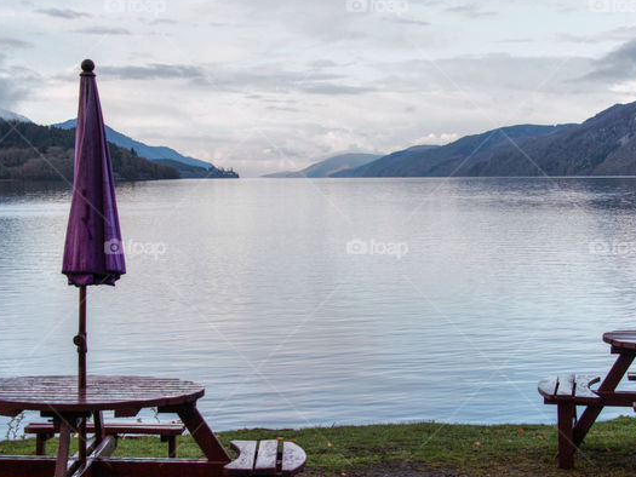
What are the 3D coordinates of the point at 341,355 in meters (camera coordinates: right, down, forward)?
(0.56, 2.85, 22.18)

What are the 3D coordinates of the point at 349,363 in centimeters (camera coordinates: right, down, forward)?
(73, 291, 2109)

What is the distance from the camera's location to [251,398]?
57.3 feet

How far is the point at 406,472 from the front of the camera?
32.5 ft

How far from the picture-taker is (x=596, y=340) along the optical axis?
23.6m

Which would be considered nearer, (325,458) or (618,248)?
(325,458)

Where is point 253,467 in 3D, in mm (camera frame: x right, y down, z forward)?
(-485, 1738, 6880)

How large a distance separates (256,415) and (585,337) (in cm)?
1165

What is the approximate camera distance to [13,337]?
25386 mm

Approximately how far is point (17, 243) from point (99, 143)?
52.4 meters

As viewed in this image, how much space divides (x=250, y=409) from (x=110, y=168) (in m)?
9.85

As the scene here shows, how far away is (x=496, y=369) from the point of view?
66.2 feet

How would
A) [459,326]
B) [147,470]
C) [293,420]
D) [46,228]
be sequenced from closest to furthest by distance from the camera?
[147,470] → [293,420] → [459,326] → [46,228]

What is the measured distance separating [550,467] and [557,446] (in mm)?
773

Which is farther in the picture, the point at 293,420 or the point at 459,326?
the point at 459,326

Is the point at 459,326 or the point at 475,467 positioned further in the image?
the point at 459,326

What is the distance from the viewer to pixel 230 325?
27.5 meters

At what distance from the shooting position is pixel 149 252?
52.9 metres

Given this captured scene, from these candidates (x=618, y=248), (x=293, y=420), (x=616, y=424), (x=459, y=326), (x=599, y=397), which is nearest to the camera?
(x=599, y=397)

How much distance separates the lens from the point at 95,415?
25.9ft

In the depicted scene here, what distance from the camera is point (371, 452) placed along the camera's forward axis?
36.2ft

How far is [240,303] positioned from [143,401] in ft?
85.0

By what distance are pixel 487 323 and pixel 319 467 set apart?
17.5 m
